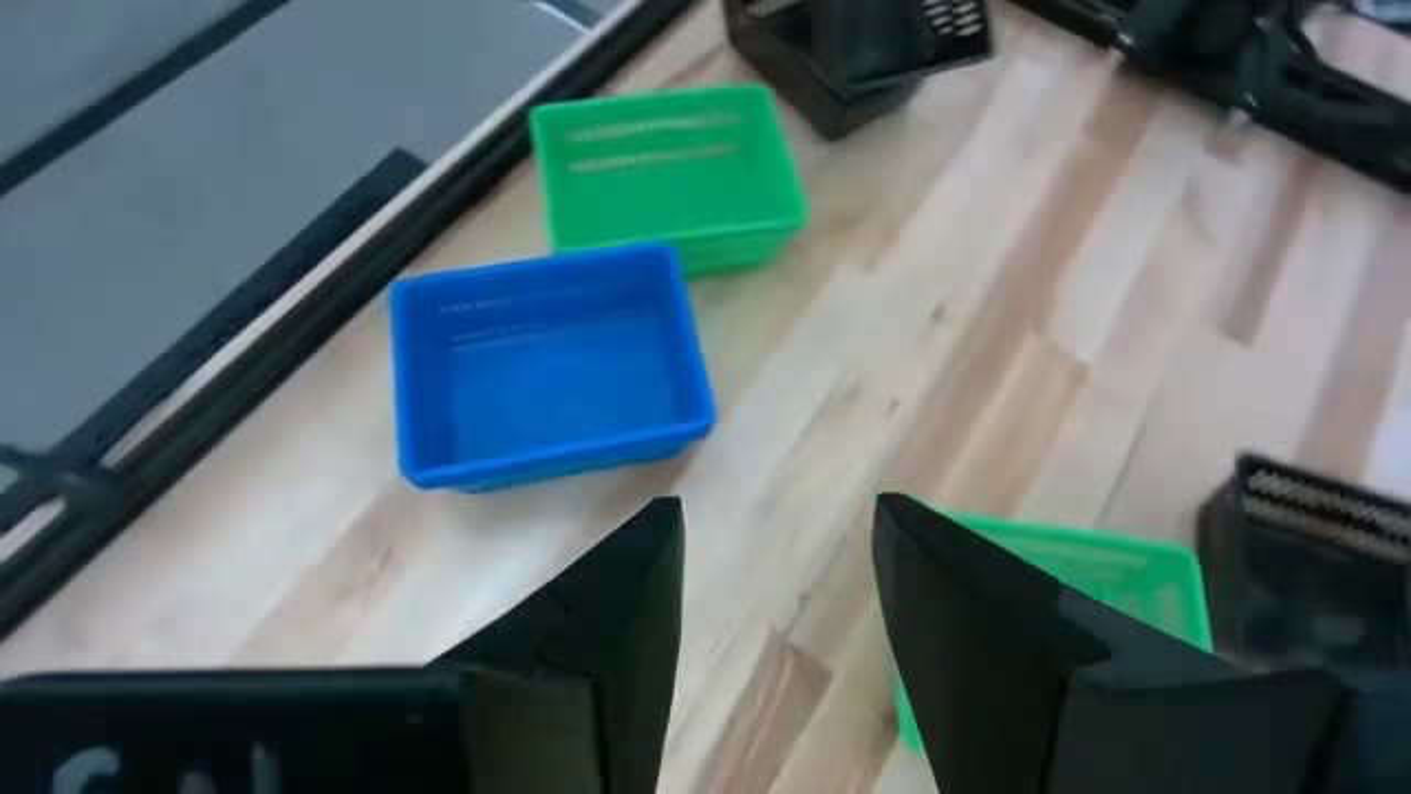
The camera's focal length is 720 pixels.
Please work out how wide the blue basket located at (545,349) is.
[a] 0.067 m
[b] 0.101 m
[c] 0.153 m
[c]
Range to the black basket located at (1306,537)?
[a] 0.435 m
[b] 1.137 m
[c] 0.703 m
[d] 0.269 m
[a]
